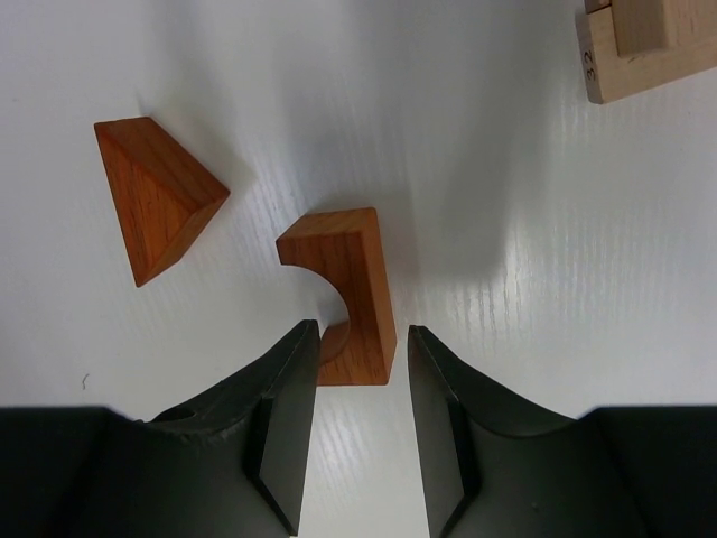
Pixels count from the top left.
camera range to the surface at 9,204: 0.191 m.
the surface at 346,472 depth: 0.221 m.
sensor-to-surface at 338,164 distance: 0.160 m.
